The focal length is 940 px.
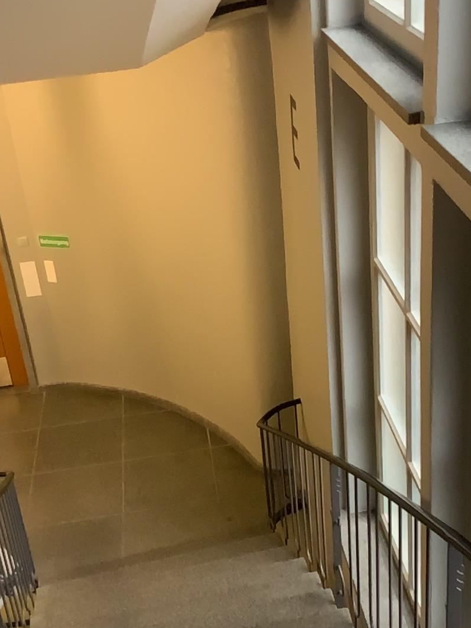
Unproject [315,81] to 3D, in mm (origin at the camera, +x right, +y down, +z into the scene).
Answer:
(411, -1197, 4842)

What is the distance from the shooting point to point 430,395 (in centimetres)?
338

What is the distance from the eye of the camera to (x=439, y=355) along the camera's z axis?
129 inches

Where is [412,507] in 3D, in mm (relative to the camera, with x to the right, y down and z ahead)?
(677, 736, 3550)

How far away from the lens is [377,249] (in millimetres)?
4293

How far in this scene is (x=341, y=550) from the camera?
4444 millimetres

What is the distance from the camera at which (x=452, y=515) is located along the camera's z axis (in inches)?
139

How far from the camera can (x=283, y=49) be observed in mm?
4991

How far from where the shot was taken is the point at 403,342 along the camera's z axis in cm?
336

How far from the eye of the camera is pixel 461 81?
2.80 metres

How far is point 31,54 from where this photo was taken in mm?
4519
